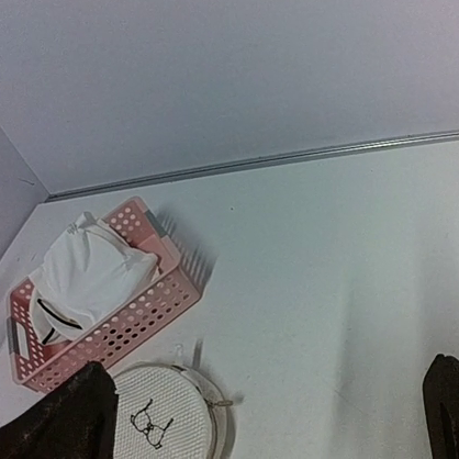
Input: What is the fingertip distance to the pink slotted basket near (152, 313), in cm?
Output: Around 40.6 cm
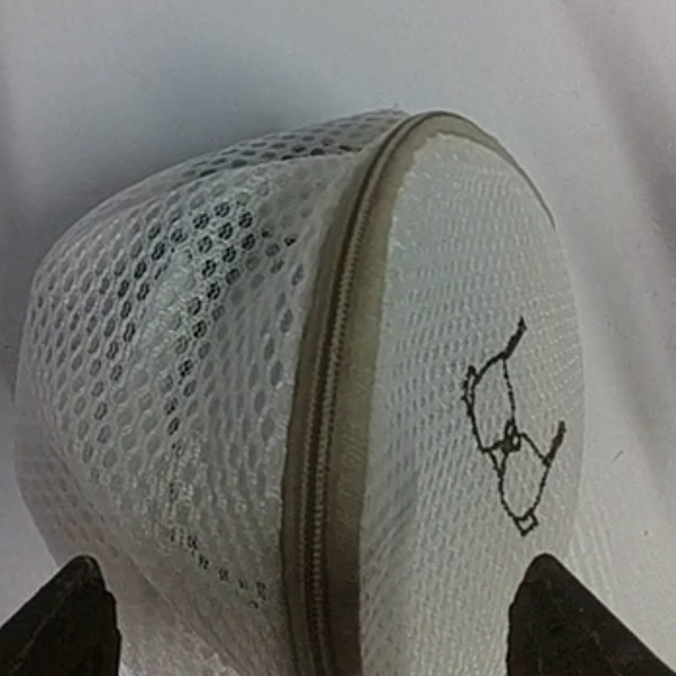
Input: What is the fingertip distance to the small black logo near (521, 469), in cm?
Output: Around 8.8 cm
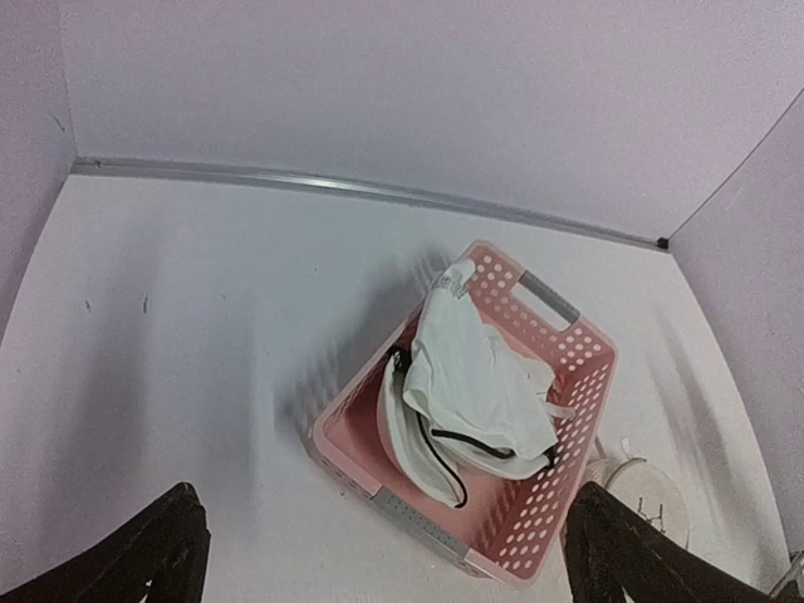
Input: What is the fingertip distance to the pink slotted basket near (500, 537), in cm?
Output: Around 32.3 cm
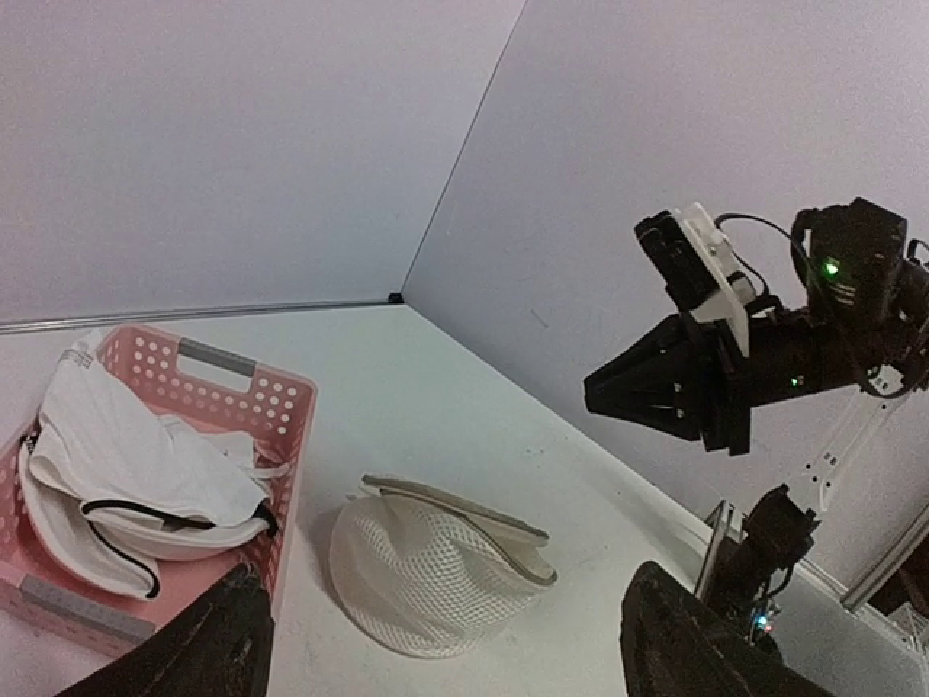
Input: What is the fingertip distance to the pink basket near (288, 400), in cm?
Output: Around 39.5 cm
